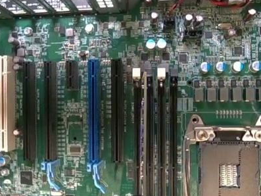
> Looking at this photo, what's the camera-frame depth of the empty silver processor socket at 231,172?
The distance from the camera to the empty silver processor socket at 231,172 is 22.1 cm.
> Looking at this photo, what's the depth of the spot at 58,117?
The distance from the camera to the spot at 58,117 is 23.8 cm.
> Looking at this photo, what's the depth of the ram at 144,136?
The distance from the camera to the ram at 144,136 is 22.3 cm.
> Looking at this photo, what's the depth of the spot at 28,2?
The distance from the camera to the spot at 28,2 is 21.3 cm.
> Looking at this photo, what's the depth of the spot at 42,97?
The distance from the camera to the spot at 42,97 is 23.9 cm.
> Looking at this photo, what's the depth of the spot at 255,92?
The distance from the camera to the spot at 255,92 is 21.9 cm.
